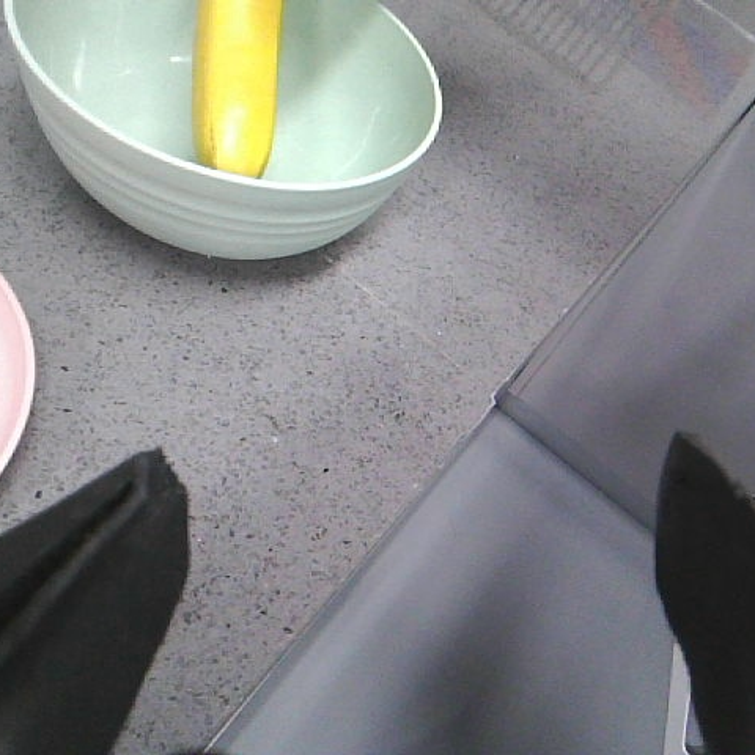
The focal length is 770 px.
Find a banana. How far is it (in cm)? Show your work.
Location: (235, 58)
Endpoints: (193, 84), (275, 89)
Size in the image = √((275 - 193)² + (89 - 84)²) = 82 px
True size ≈ 4.0 cm
Distance = focal length × true size / size in the image = 770 × 4.0 / 82 = 37.6 cm
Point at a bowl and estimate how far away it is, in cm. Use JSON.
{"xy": [106, 63], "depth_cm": 40.1}
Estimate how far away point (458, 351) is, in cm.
42.3
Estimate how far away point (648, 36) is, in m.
0.768
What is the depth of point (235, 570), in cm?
30.9
